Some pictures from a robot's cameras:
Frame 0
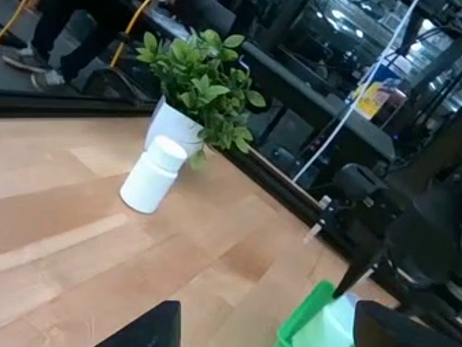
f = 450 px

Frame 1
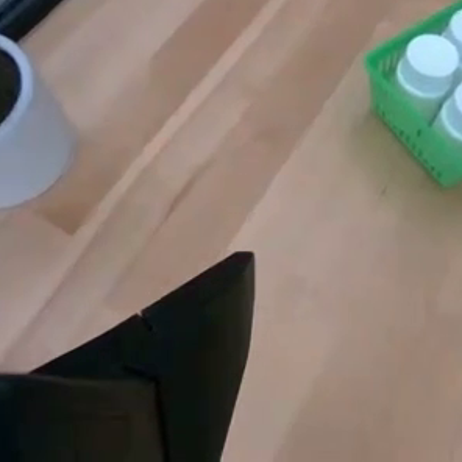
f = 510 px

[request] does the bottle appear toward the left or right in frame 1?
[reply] right
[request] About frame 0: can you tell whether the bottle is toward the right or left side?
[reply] left
